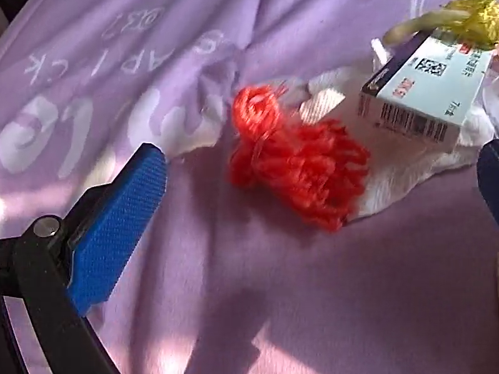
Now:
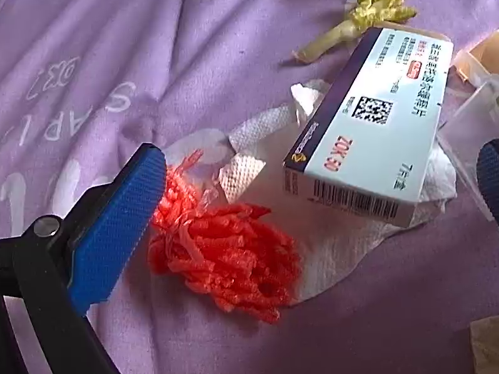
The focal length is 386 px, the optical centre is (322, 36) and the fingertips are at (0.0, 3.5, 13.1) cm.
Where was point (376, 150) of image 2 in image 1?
[433, 90]
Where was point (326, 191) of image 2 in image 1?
[392, 113]
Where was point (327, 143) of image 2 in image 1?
[396, 81]
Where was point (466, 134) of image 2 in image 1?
out of view
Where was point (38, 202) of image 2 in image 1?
[106, 124]
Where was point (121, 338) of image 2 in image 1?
[179, 245]
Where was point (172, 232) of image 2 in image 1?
[263, 139]
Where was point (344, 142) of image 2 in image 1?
[409, 82]
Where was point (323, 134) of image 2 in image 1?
[393, 75]
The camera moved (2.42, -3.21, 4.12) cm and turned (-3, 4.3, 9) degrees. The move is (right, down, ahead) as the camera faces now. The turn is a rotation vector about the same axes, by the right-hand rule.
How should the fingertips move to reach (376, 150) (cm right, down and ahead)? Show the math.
In image 1: (433, 90)
Lens distortion: small
Without the rotation = (433, 90) rotated by (3, -4.3, -9) degrees = (407, 53)
Parallax in y = 53 − 150 = -97 px
Pixels from centre = 53 − 36 = 17 px
Depth = (focal length × move down − pixels from centre × move ahead) ÷ parallax = (386 × (-3.21) − 17 × 4.12) ÷ (-97) = (-1239.06 − 70.04) ÷ (-97) = -1309.1 ÷ (-97) = 13.5 cm
Right of the camera ≈ 2.0 cm
Down from the camera ≈ 4.1 cm
Offset = (right, down, depth) − fingertips = (2.0, 4.1, 13.5) − (0.0, 3.5, 13.1) = (2.0, 0.6, 0.4) cm
Between the fingers? yes
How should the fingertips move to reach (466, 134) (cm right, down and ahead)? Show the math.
In image 1: out of view, so can't triangulate
Depth ≈ 14.0 cm
Right of the camera ≈ 5.6 cm
Down from the camera ≈ 3.8 cm
Offset = (right, down, depth) − fingertips = (5.6, 3.8, 14.0) − (0.0, 3.5, 13.1) = (5.6, 0.3, 0.9) cm
Between the fingers? no
